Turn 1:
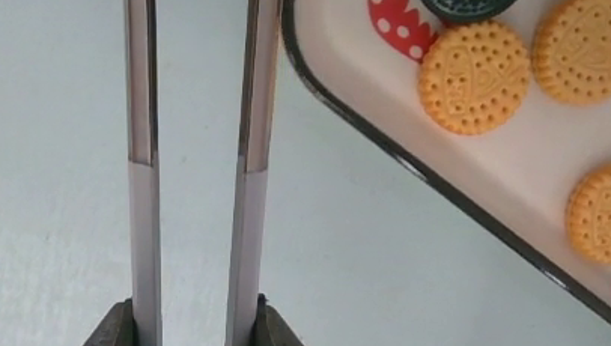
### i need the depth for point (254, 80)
127 mm

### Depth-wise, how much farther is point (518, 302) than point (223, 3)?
64 mm

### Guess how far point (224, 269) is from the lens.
298 mm

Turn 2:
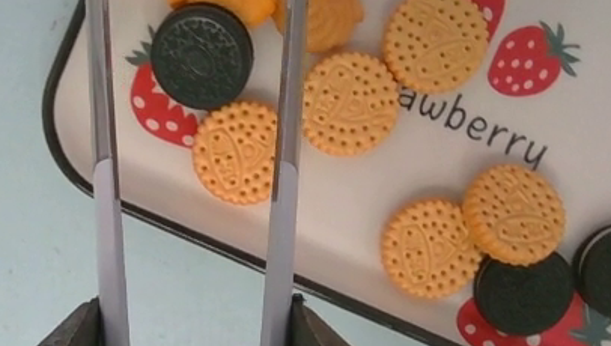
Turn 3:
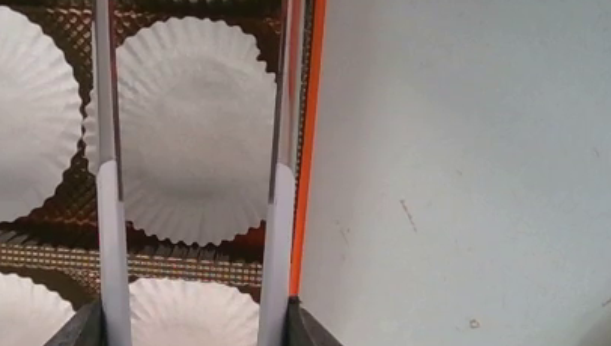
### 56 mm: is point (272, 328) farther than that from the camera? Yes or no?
yes

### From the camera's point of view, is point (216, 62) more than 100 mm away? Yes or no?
yes

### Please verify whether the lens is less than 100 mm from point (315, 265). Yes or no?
no

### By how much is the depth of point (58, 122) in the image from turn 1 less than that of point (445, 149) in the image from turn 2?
63 mm

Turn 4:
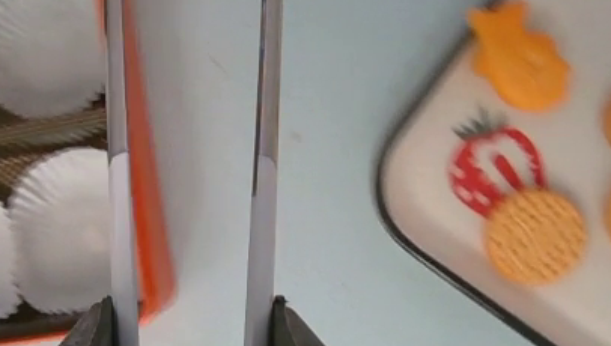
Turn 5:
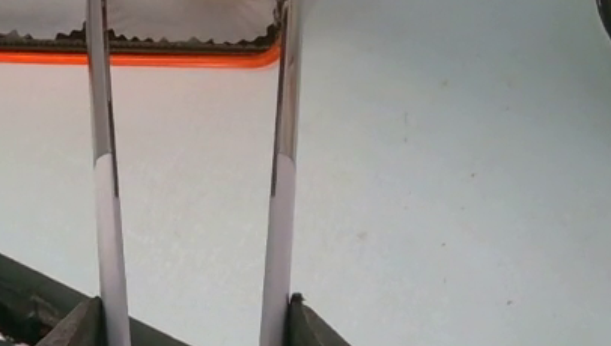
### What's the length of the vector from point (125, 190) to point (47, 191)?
39 mm

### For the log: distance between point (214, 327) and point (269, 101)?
112 mm

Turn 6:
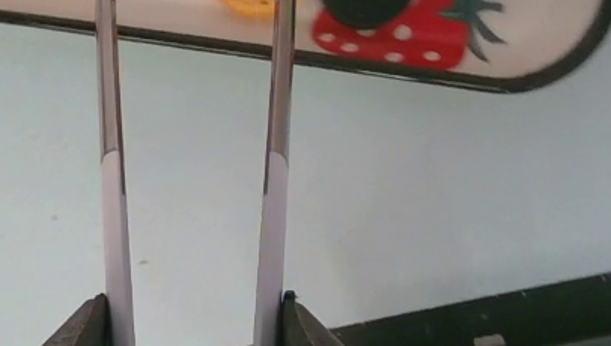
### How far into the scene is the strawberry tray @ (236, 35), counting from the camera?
315 mm

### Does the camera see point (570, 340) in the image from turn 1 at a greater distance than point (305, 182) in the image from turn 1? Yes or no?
yes

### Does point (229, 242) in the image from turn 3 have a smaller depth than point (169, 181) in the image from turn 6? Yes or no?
yes

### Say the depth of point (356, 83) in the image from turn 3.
278 mm

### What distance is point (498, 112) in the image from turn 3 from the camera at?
283 mm

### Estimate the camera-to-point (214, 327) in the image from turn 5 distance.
314 mm

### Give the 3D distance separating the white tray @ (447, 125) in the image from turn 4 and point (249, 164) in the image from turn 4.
106 mm

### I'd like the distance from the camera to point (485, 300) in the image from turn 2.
323 mm

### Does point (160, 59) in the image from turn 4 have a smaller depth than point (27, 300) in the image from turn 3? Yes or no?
no

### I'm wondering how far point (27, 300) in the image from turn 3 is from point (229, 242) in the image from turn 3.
92 mm

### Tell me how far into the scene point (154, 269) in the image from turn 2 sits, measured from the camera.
314 mm

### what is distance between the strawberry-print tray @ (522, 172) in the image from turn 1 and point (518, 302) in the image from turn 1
68 mm

